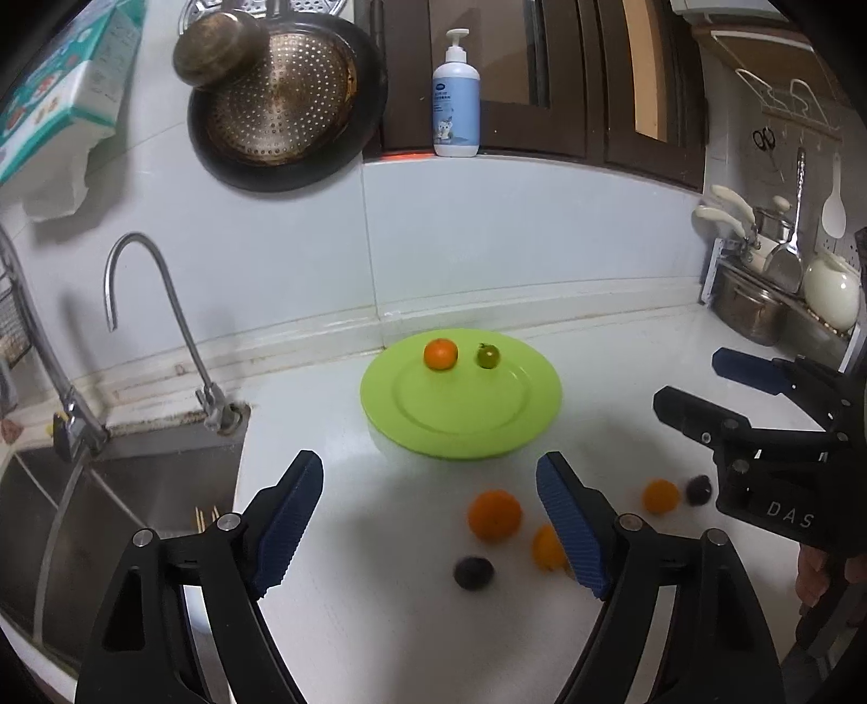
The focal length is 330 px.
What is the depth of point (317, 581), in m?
0.203
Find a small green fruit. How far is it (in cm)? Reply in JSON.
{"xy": [488, 356], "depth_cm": 39.3}
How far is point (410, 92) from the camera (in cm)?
33.2
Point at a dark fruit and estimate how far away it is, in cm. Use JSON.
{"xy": [473, 573], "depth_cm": 19.0}
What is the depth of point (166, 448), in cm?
32.6
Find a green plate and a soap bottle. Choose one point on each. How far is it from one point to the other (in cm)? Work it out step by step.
Green plate: pixel (461, 428), depth ≈ 32.5 cm
Soap bottle: pixel (457, 98), depth ≈ 30.3 cm
Difference in the image plane ≈ 38.5 cm
Depth difference = 32.5 - 30.3 = 2.2 cm
Straight-line distance = sqrt(difference in the image plane^2 + depth difference^2) = sqrt(38.5^2 + 2.2^2) = 38.6 cm
